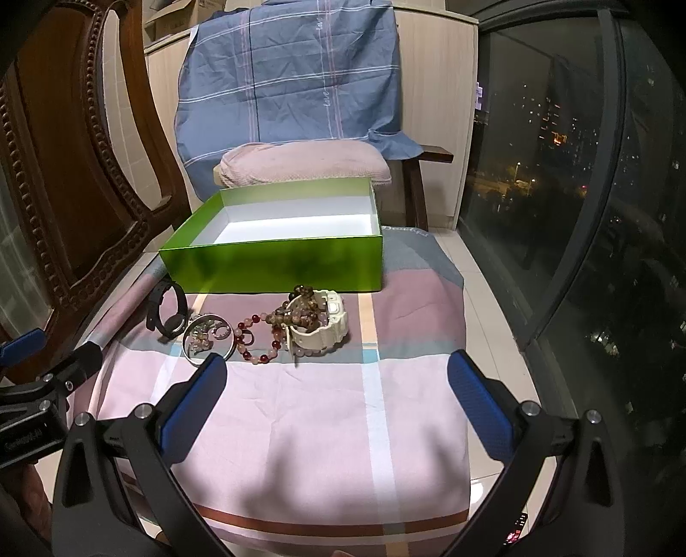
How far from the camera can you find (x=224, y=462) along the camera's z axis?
0.154 m

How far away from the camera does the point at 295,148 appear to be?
0.611m

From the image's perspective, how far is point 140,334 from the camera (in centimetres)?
25.5

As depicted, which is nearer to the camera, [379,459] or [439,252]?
[379,459]

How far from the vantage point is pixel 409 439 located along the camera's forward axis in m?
0.169

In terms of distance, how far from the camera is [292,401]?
200mm

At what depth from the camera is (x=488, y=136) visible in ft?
2.940

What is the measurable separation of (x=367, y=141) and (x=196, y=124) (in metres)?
0.701

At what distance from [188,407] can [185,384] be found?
0.034 ft

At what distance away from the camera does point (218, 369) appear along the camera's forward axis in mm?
100

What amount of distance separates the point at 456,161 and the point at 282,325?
3.775 feet

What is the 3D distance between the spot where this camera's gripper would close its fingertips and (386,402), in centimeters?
9.9

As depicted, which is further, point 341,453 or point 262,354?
point 262,354

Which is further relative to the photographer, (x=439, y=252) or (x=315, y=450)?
(x=439, y=252)

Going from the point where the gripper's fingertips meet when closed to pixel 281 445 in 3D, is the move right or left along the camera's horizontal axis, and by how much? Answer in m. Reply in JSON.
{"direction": "left", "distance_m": 0.045}

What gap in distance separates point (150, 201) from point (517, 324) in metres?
1.699

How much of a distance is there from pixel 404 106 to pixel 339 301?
102.8cm

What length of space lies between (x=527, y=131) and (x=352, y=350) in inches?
37.66

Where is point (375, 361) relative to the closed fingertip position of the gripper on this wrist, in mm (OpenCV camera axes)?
(32, 38, 99)

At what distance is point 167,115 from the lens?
0.912m

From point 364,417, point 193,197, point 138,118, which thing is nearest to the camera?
point 364,417

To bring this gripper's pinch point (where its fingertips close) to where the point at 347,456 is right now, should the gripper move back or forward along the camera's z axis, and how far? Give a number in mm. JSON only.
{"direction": "forward", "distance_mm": 33}

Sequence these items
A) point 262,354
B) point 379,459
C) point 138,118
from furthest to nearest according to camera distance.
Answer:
point 138,118 > point 262,354 > point 379,459

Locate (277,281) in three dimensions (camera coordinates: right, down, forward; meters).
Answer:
(-0.069, 0.003, 0.293)

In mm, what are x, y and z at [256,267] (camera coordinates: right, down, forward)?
(-91, -13, 281)

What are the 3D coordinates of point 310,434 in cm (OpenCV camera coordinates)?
(-2.2, 12.0, 17.7)

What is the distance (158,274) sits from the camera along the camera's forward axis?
306 mm
